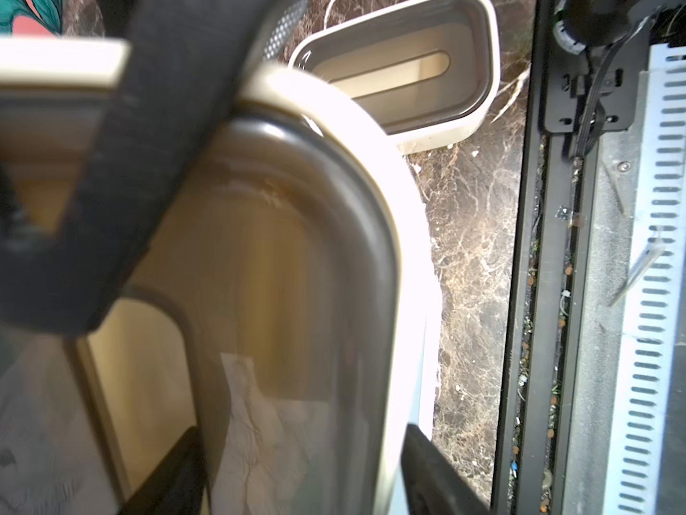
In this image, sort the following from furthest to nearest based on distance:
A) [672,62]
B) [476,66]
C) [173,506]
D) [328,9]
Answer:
[328,9] → [672,62] → [476,66] → [173,506]

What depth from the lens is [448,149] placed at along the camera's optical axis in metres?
0.382

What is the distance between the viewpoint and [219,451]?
0.290ft

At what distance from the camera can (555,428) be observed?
370mm

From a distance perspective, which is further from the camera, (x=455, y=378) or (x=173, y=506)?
(x=455, y=378)

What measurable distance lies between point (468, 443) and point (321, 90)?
41.8cm

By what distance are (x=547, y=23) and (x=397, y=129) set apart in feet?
0.595

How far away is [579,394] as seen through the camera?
0.359 m

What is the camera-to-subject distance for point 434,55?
1.053 ft

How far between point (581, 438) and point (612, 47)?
348 mm

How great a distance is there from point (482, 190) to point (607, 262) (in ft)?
0.422

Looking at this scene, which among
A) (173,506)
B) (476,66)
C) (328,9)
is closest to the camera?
(173,506)

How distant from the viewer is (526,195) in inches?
14.41

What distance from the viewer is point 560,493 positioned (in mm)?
366

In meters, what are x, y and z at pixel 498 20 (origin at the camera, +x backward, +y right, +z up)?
(-0.365, 0.159, 0.231)

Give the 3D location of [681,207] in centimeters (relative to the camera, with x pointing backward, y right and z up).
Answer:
(-33.8, 30.1, 4.2)

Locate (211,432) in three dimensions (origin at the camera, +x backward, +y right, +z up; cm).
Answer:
(-8.8, -3.8, -4.7)

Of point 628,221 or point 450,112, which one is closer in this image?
point 450,112

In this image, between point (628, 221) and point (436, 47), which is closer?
point (436, 47)

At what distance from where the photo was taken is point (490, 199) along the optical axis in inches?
14.72

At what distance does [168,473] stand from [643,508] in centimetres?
46.2

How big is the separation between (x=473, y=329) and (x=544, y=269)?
9.1 cm

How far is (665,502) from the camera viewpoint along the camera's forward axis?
346 mm
